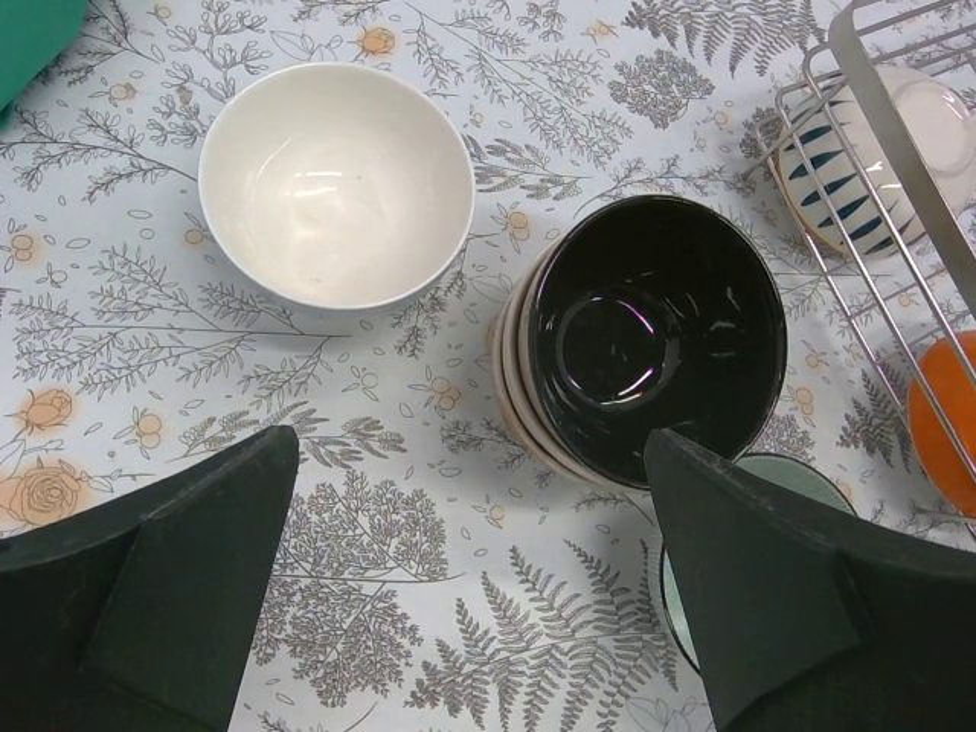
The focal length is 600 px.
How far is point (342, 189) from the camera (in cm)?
30.7
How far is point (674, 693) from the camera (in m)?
0.308
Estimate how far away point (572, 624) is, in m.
0.304
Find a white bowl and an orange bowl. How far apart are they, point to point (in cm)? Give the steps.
White bowl: at (337, 176), depth ~ 30.4 cm
Orange bowl: at (943, 372), depth ~ 32.9 cm
Difference across the image ~ 34.5 cm
Depth difference = 32.9 - 30.4 = 2.5 cm
Straight-line distance = sqrt(difference across the image**2 + depth difference**2) = sqrt(34.5**2 + 2.5**2) = 34.6 cm
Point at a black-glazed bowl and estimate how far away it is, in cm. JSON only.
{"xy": [659, 328], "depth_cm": 27.2}
